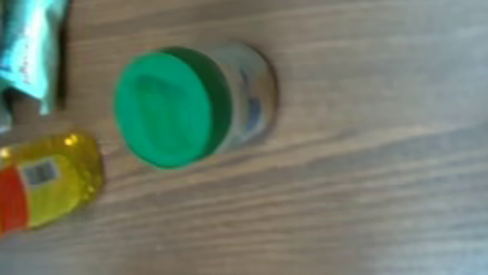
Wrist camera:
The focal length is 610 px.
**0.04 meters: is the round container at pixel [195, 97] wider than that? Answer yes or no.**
Yes

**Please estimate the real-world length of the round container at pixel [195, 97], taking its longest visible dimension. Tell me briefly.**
close to 0.098 meters

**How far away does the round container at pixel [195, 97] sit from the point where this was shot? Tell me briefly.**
The camera is 0.322 meters from the round container at pixel [195, 97].

